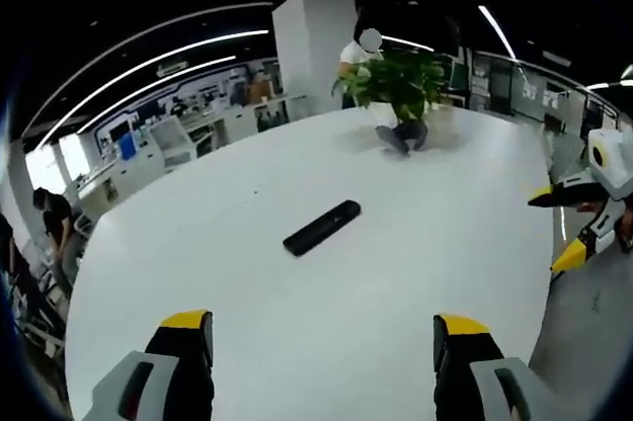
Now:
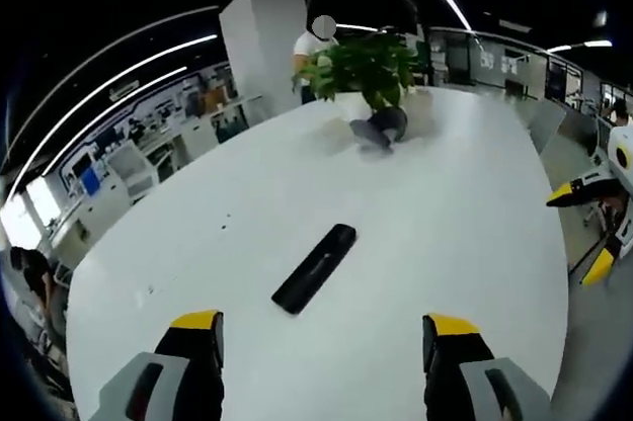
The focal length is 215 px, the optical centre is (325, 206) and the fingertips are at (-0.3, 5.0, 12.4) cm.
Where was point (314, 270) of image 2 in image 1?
[322, 227]
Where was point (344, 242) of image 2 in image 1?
[350, 213]
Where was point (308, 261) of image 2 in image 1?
[319, 221]
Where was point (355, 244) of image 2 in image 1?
[359, 216]
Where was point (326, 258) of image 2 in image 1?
[334, 221]
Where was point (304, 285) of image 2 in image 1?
[311, 237]
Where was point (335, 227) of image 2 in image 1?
[345, 202]
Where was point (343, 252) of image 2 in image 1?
[348, 220]
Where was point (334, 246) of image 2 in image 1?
[342, 214]
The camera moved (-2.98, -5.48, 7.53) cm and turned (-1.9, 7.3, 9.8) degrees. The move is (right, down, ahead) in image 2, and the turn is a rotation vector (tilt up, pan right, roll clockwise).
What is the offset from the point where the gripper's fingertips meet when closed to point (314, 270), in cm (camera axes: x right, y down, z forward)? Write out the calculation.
Match in image 1: (322, 227)
Lens distortion: small
Without the rotation = (322, 227) rotated by (1.9, -7.3, -9.8) degrees = (298, 223)
Disparity in y = 223 - 270 = -47 px
Pixels from centre = 223 - 206 = 17 px
Depth = (focal length * move down - pixels from centre * move ahead) / disparity = (215 * (-5.48) - 17 * 7.53) / (-47) = (-1178.2 - 128.01) / (-47) = -1306.21 / (-47) = 27.8 cm
Right of the camera: about -1.5 cm
Down from the camera: about 8.5 cm
From the fingertips = (right, down, depth) - fingertips = (-1.5, 8.5, 27.8) - (-0.3, 5.0, 12.4) = (-1.2, 3.5, 15.4) cm
If I closed now, would that point be between the fingertips? no
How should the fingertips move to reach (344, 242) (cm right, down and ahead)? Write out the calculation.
Match in image 1: (350, 213)
Lens distortion: small
Without the rotation = (350, 213) rotated by (1.9, -7.3, -9.8) degrees = (323, 204)
Disparity in y = 204 - 242 = -38 px
Pixels from centre = 204 - 206 = -2 px
Depth = (focal length * move down - pixels from centre * move ahead) / disparity = (215 * (-5.48) - (-2) * 7.53) / (-38) = (-1178.2 - (-15.06)) / (-38) = -1163.14 / (-38) = 30.6 cm
Right of the camera = (x - centre x) * depth / focal length = (344 - 325) * 30.6 / 215 = 2.7 cm
Down from the camera = (y - centre y) * depth / focal length = (242 - 206) * 30.6 / 215 = 5.1 cm
From the fingertips = (right, down, depth) - fingertips = (2.7, 5.1, 30.6) - (-0.3, 5.0, 12.4) = (3.0, 0.1, 18.2) cm
If I closed now, would that point be between the fingertips? no
